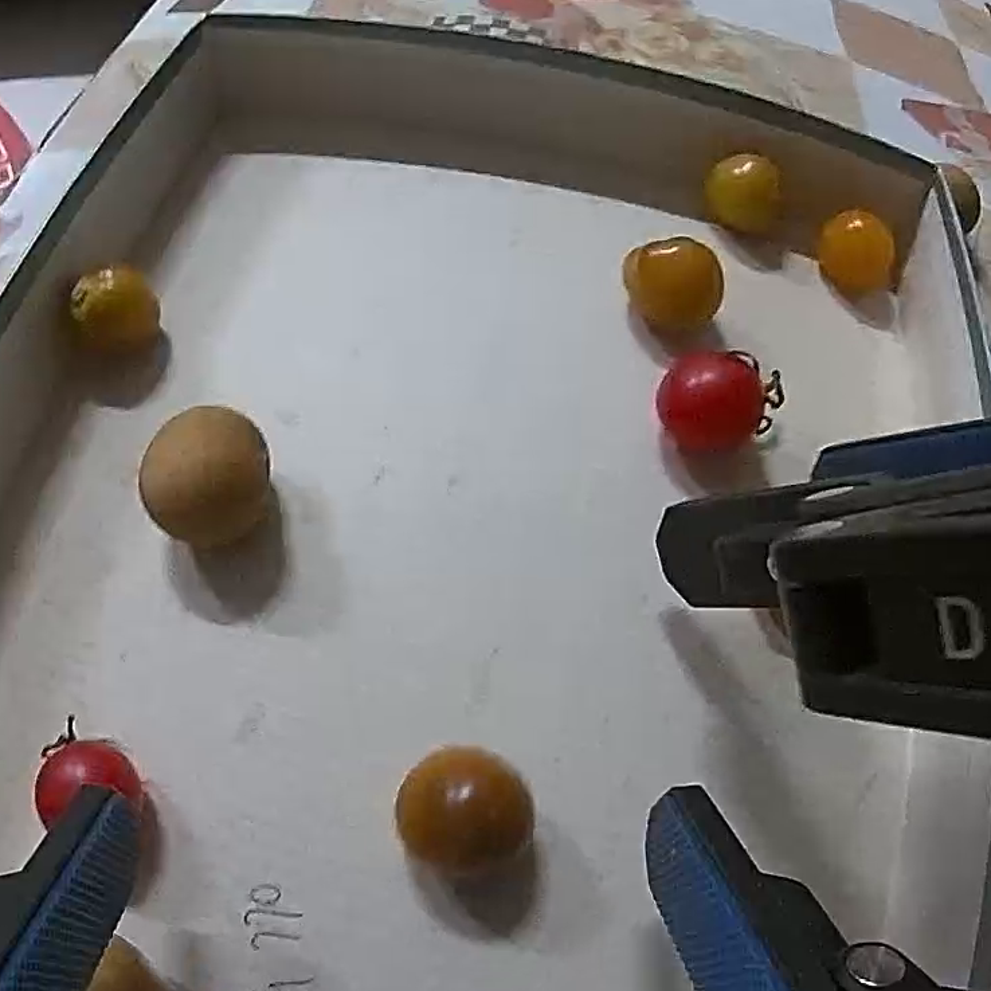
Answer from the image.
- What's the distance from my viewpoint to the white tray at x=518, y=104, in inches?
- about 8 in
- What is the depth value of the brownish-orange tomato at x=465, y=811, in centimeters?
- about 13 cm
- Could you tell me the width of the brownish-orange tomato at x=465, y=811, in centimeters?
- about 2 cm
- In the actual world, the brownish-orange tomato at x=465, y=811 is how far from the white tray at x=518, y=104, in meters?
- about 0.18 m
